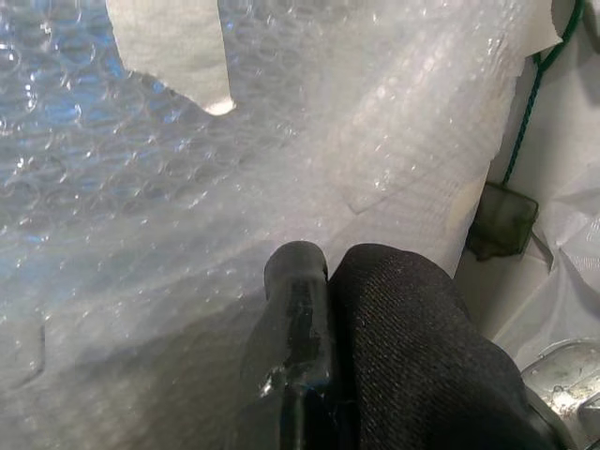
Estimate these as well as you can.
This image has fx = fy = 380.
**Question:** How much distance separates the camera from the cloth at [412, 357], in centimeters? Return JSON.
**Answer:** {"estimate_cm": 6.1}

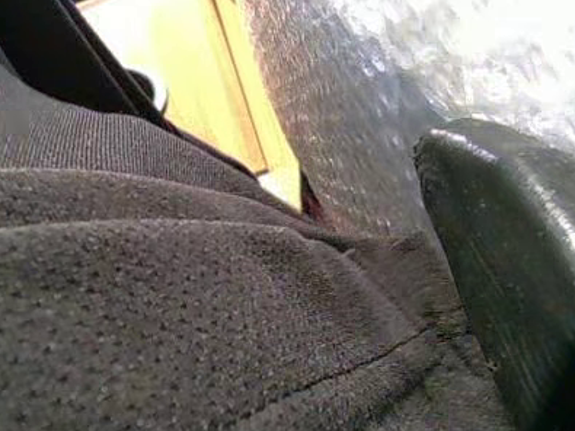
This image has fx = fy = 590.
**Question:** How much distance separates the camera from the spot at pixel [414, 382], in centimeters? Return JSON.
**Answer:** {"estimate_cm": 8.9}

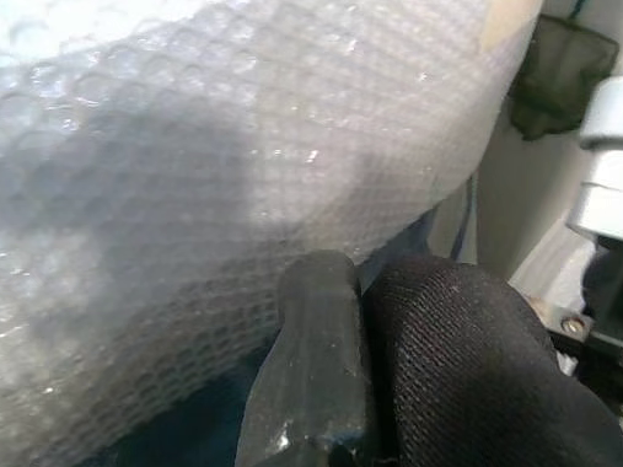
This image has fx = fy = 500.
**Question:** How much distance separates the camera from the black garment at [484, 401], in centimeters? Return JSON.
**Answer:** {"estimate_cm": 6.4}

